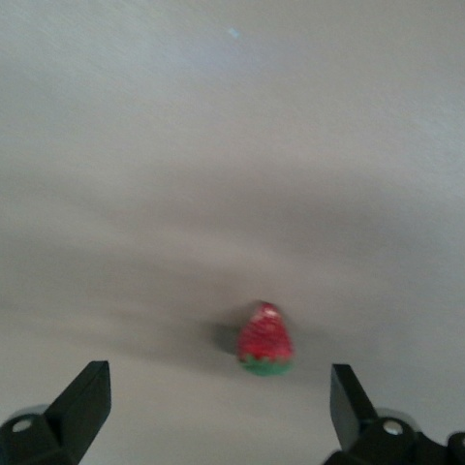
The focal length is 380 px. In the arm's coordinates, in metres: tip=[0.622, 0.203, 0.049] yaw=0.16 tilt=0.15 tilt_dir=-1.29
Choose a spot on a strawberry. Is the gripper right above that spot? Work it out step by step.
Strawberry: pixel (263, 343)
Where the gripper would land: (226, 313)
Offset right in the picture ~ 0.020 m
Offset up in the picture ~ -0.008 m
Picture right, in the arm's axes = (cos(yaw), sin(yaw)) = (cos(0.16), sin(0.16)) = (0.987, 0.159)
Picture up, in the arm's axes = (-sin(yaw), cos(yaw)) = (-0.159, 0.987)
Move = offset right * picture right + offset up * picture up = 0.020 * (0.987, 0.159) + (-0.008) * (-0.159, 0.987) = (0.021, -0.005) m
New position = tip + move = (0.622, 0.203) + (0.021, -0.005) = (0.643, 0.198) m
Length of the move = sqrt(0.021**2 + (-0.005)**2) = 0.022 m
Lined up (within 0.02 m)? 0.022 >= 0.02, so no
